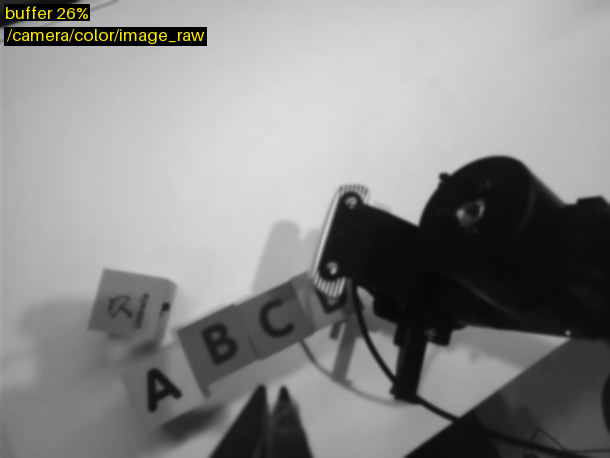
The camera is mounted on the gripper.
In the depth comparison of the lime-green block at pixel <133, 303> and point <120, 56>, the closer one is the lime-green block at pixel <133, 303>.
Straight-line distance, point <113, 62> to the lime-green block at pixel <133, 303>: 26.3 centimeters.
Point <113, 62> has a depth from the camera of 45.5 centimeters.
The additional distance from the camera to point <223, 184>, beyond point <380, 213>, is 15.4 centimeters.
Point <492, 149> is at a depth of 49.4 centimeters.
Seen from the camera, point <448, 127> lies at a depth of 49.3 centimeters.
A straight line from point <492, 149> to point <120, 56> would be 41.8 centimeters long.
